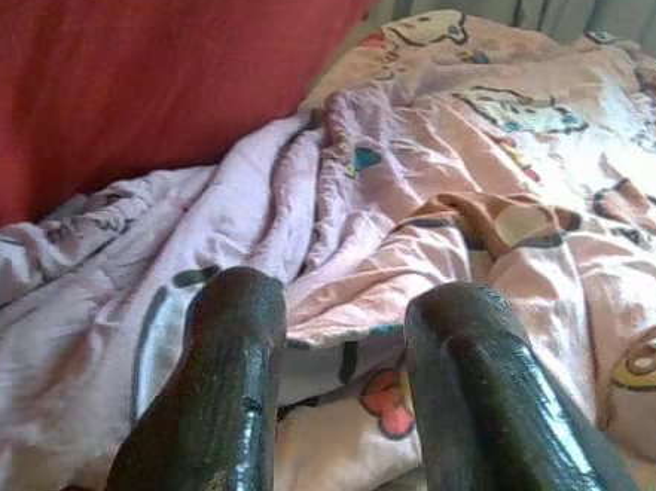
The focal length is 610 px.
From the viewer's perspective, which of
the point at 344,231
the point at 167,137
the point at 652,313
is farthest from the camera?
the point at 344,231

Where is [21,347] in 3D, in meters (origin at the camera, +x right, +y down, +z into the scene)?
(-0.176, 0.059, 0.331)

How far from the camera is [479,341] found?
77 millimetres

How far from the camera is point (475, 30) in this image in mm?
1183

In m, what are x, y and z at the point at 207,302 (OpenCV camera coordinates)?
(-0.019, 0.009, 0.093)

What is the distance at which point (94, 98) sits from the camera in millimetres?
373

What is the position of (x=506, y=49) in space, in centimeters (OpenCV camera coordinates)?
(32.9, -36.2, 113.9)

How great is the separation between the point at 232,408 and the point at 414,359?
0.047m

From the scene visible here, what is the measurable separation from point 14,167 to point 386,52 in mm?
859

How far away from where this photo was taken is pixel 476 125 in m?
0.857

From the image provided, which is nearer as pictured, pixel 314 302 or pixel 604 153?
pixel 314 302

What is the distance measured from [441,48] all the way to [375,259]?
78.6 cm

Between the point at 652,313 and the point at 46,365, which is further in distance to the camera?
the point at 652,313

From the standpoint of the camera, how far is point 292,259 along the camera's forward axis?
1.596ft

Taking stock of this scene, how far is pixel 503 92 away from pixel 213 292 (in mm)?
986

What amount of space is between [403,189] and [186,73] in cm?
27.6

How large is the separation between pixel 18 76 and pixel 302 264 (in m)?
0.270

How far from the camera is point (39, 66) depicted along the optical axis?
11.87 inches

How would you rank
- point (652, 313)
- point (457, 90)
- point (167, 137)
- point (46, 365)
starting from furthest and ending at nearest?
point (457, 90) > point (167, 137) > point (652, 313) > point (46, 365)

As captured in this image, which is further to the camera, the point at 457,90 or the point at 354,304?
the point at 457,90

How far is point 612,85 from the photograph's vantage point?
1057 mm

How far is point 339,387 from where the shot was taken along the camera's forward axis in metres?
0.382

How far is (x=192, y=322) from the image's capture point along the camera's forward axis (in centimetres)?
8.9
